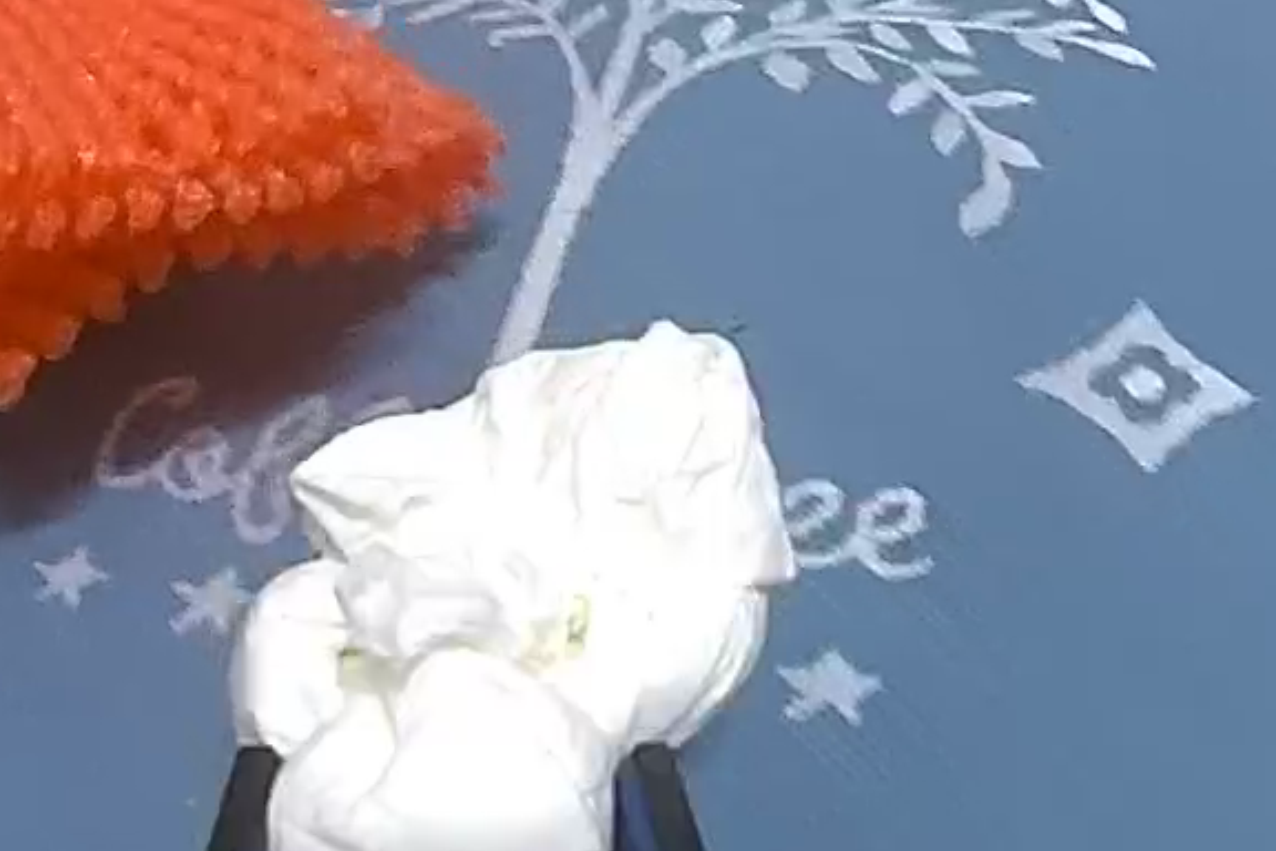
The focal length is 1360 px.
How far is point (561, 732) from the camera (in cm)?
11.2
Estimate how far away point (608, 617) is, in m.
0.128
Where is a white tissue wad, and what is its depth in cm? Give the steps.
Position in the image: (554, 561)
Edges: (245, 629), (629, 751)
Apparent size = sqrt((629 - 245)^2 + (751 - 629)^2) = 403 px
Physical size ≈ 3.6 cm
Depth = focal length * physical size / apparent size = 1360 * 3.6 / 403 = 12.1 cm
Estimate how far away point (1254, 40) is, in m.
0.223
